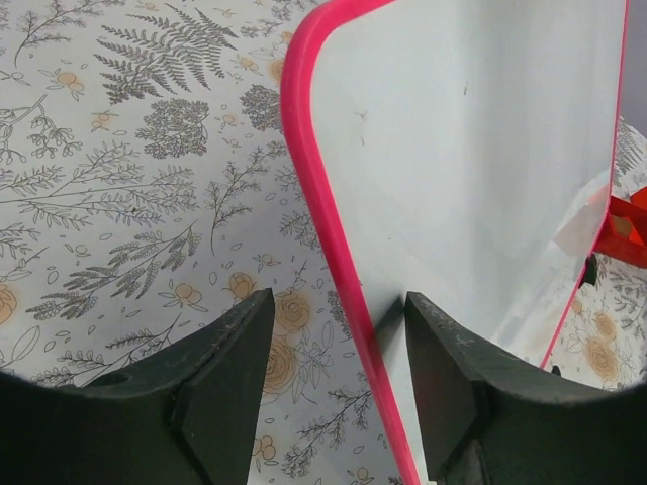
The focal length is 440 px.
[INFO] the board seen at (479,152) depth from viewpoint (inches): 6.8
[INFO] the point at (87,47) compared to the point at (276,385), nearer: point at (276,385)
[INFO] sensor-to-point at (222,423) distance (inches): 3.4
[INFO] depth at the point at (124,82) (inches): 14.0
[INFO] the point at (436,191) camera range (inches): 6.0
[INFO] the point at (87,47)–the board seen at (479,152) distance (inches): 13.3
